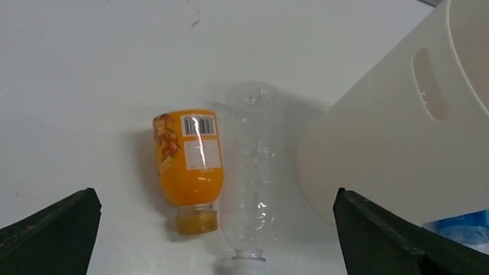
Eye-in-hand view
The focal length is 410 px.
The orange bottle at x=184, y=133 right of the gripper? no
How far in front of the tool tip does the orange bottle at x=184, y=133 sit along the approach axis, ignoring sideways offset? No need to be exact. 0.17 metres
